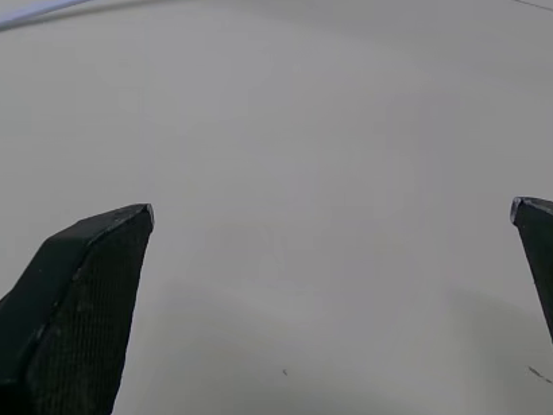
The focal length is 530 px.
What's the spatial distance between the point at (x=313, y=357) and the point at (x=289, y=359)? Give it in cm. 0.6 centimeters
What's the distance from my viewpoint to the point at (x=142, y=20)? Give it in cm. 22.4 centimeters
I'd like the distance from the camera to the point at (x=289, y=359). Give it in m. 0.125 meters
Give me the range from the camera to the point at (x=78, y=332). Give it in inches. 2.7 inches
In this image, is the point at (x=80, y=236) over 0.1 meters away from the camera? no
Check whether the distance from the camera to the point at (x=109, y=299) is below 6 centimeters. no
